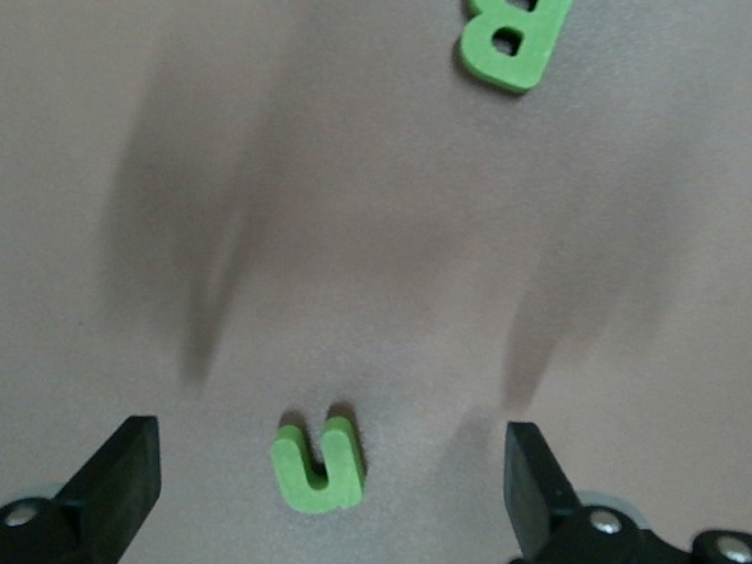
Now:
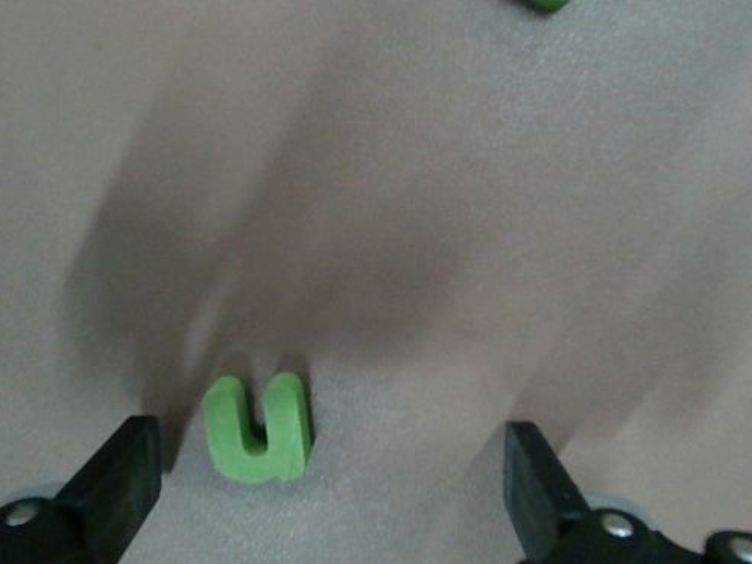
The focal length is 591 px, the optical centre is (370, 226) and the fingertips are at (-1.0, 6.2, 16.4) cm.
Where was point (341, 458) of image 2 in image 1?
[391, 483]
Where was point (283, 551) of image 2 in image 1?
out of view
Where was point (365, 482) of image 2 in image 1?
[414, 502]
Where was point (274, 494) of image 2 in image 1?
[337, 521]
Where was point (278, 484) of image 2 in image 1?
[340, 511]
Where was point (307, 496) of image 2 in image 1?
[366, 519]
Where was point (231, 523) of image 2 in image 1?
[304, 550]
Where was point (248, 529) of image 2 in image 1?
[319, 553]
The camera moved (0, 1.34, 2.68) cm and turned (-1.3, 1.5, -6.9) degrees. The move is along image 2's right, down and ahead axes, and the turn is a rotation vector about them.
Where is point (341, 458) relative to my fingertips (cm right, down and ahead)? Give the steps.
Match in image 1: (391, 483)
Lens distortion: small
Without the rotation = (391, 483) rotated by (1.3, -1.5, 6.9) degrees = (346, 467)
Disparity in y = 467 - 458 = 9 px, too small to triangulate
Estimated depth: about 14.6 cm
Right of the camera = (x - centre x) * depth / focal length = (341 - 370) * 14.6 / 591 = -0.7 cm
Down from the camera = (y - centre y) * depth / focal length = (458 - 226) * 14.6 / 591 = 5.7 cm
From the fingertips = (right, down, depth) - fingertips = (-0.7, 5.7, 14.6) - (-1.0, 6.2, 16.4) = (0.3, -0.5, -1.8) cm
Between the fingers? yes
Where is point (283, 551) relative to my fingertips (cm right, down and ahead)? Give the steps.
Match in image 1: out of view, so can't triangulate
Estimated depth: about 15.0 cm
Right of the camera = (x - centre x) * depth / focal length = (283 - 370) * 15.0 / 591 = -2.2 cm
Down from the camera = (y - centre y) * depth / focal length = (551 - 226) * 15.0 / 591 = 8.2 cm
From the fingertips = (right, down, depth) - fingertips = (-2.2, 8.2, 15.0) - (-1.0, 6.2, 16.4) = (-1.2, 2.0, -1.4) cm
Between the fingers? no
